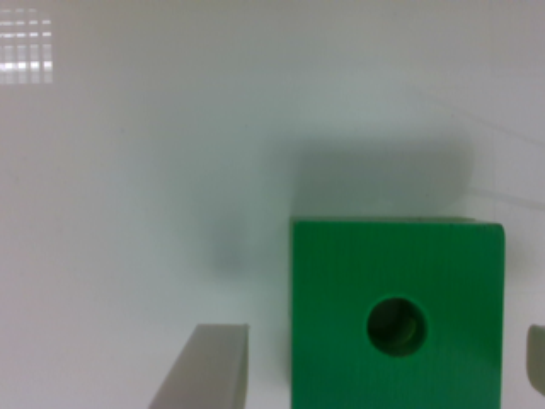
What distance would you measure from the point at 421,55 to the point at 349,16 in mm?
27

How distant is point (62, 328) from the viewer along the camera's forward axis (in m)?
0.178

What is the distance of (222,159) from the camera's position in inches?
6.93

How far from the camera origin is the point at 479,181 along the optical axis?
17.7 centimetres

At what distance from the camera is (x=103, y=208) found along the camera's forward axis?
177 millimetres

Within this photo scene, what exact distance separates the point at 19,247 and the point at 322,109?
112 millimetres

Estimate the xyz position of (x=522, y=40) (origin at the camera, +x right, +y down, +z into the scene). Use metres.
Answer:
(0.082, -0.054, 0.174)

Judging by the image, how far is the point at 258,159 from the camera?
0.176 meters

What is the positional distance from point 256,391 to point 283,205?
64 millimetres

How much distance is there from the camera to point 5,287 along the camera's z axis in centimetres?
17.8

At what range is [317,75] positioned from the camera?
6.88 inches

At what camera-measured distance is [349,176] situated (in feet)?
0.579

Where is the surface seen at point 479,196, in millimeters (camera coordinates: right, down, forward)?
(69, -2, 177)

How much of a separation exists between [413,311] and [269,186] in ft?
0.198

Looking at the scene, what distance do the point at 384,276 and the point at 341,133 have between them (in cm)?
5.2

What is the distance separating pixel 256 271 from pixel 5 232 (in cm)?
8.5

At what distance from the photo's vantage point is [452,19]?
6.86 inches

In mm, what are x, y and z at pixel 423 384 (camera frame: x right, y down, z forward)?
(43, 52, 151)
